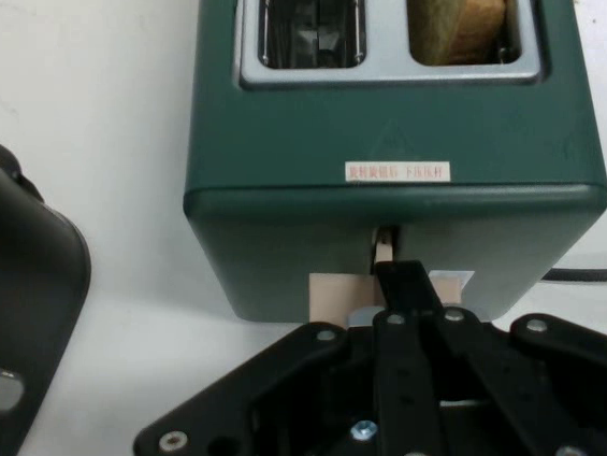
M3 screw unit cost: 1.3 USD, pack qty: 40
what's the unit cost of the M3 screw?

The M3 screw costs 1.3 USD per unit.

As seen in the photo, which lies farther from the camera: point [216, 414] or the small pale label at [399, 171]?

the small pale label at [399, 171]

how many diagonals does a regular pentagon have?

A regular pentagon has five diagonals.

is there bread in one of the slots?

Yes, in the right one.

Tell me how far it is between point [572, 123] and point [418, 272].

64 mm

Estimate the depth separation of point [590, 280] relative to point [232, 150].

139 mm

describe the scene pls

A dark green toaster sits on a white surface, with bread in its right slot and the left slot empty. A black gripper reaches in from the bottom edge toward the lever on the toaster's near side. Part of another black object shows at the left edge, and a dark cable runs off to the right.

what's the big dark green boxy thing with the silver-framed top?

It's a toaster.

